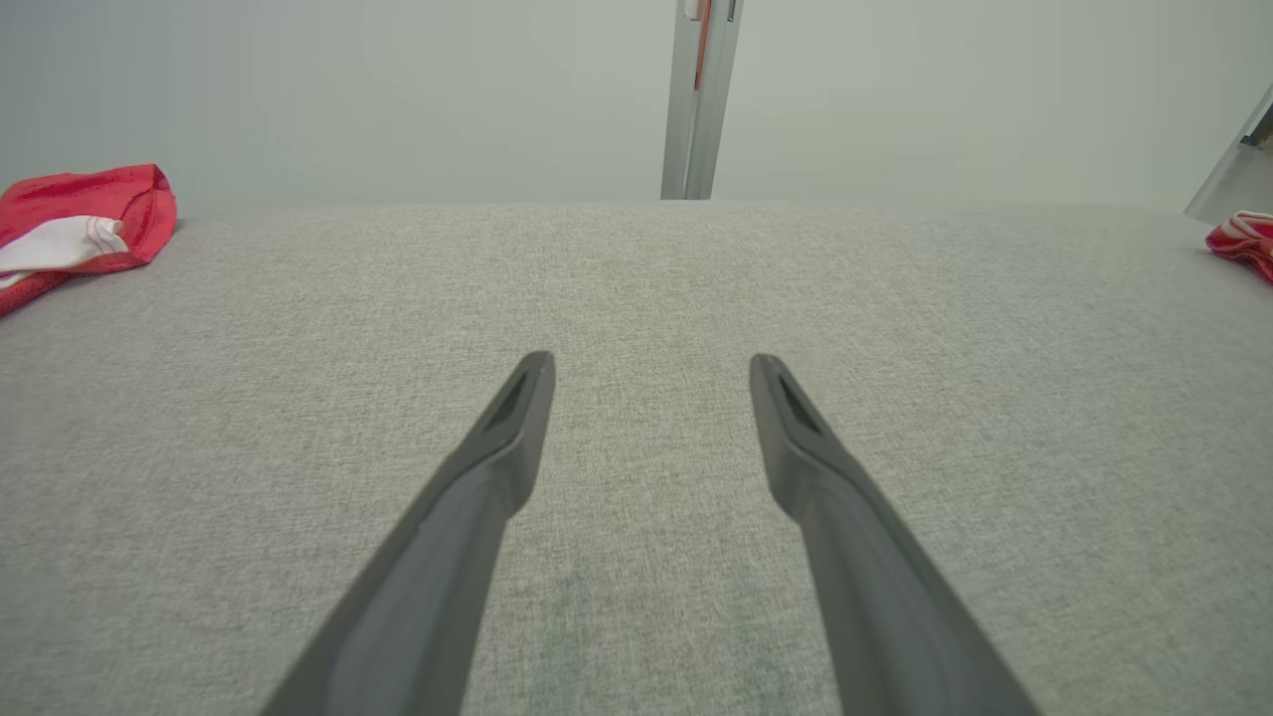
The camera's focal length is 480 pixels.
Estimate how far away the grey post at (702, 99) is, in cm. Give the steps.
Real size ≈ 7.8 cm
Opposite edges: (668, 94), (726, 103)
Size in the image = √((726 − 668)² + (103 − 94)²) = 59 px
Depth = focal length × real size / size in the image = 480 × 7.8 / 59 = 63.5 cm
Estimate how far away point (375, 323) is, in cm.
22.7
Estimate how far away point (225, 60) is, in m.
0.514
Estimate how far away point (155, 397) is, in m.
0.188
